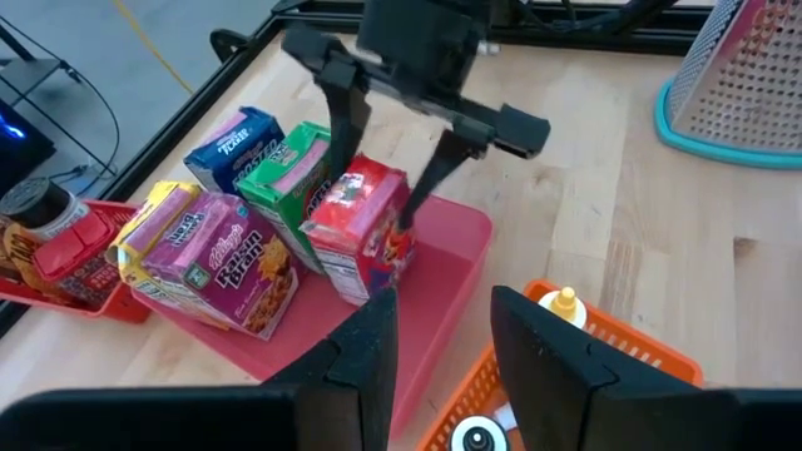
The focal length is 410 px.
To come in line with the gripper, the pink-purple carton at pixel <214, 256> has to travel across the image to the right.
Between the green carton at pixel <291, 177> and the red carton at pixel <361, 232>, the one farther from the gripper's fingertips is the green carton.
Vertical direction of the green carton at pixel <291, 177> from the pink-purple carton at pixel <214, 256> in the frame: up
